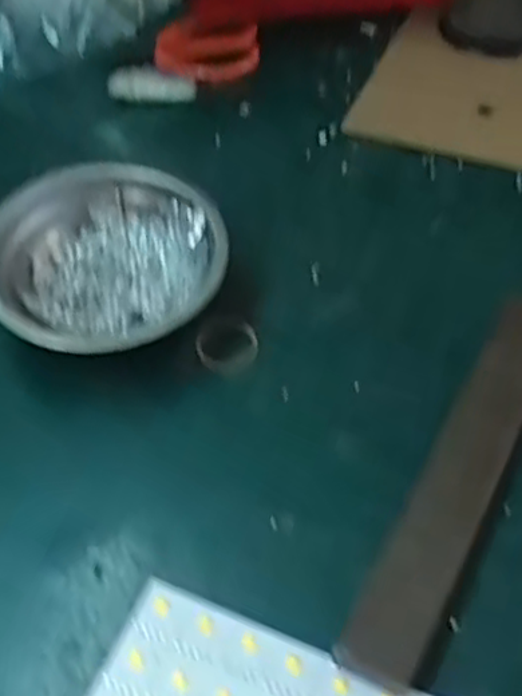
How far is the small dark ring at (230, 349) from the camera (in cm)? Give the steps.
Edge pixels: (195, 346), (258, 346)
True size: about 3.3 cm
Size in the image = 258 - 195 = 63 px
Focal length: about 880 px
Depth = focal length * true size / size in the image = 880 * 3.3 / 63 = 46.1 cm
